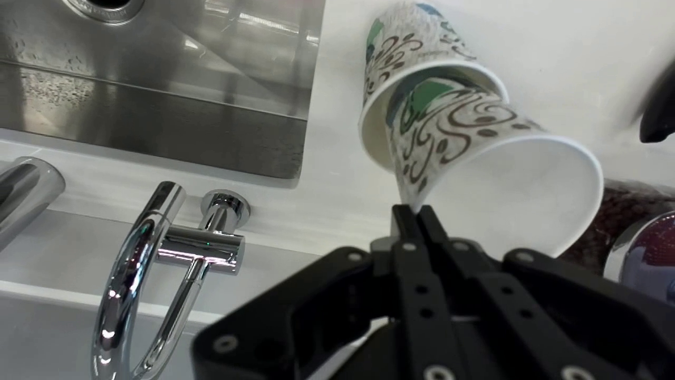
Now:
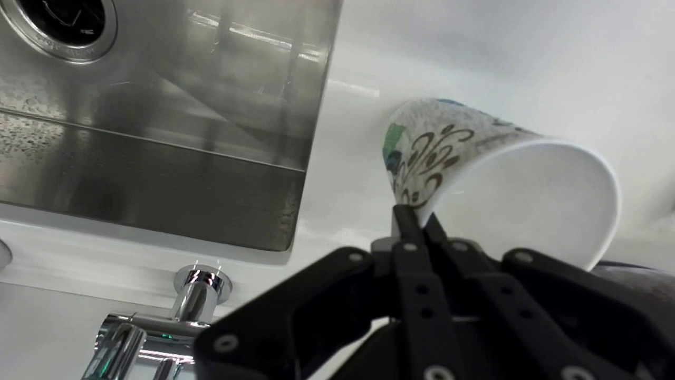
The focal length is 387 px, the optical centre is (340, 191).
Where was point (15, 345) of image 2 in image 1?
[71, 256]
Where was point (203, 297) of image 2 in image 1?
[225, 215]
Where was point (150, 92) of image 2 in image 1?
[174, 49]
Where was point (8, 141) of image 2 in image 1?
[56, 93]
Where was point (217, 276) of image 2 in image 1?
[238, 199]
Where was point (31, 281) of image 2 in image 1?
[80, 208]
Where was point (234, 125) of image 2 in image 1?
[249, 78]
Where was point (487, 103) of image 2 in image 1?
[461, 24]
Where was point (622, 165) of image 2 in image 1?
[583, 80]
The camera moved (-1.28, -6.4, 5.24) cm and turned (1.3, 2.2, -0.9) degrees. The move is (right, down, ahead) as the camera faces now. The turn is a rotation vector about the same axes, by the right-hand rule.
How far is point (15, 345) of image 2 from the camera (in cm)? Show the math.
In image 1: (71, 256)
Lens distortion: small
Corrected for the turn = (71, 256) rotated by (-1.3, -2.2, 0.9) degrees = (46, 263)
Disparity in y = 263 - 345 = -82 px
Pixels from centre = 263 - 191 = 72 px
Depth = (focal length * move down - pixels from centre * move ahead) / disparity = (387 * (-6.4) - 72 * 5.24) / (-82) = (-2476.8 - 377.28) / (-82) = -2854.08 / (-82) = 34.8 cm
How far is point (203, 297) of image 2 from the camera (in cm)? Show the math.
In image 1: (225, 215)
Lens distortion: small
Corrected for the turn = (225, 215) rotated by (-1.3, -2.2, 0.9) degrees = (208, 222)
Disparity in y = 222 - 297 = -75 px
Pixels from centre = 222 - 191 = 31 px
Depth = (focal length * move down - pixels from centre * move ahead) / disparity = (387 * (-6.4) - 31 * 5.24) / (-75) = (-2476.8 - 162.44) / (-75) = -2639.24 / (-75) = 35.2 cm
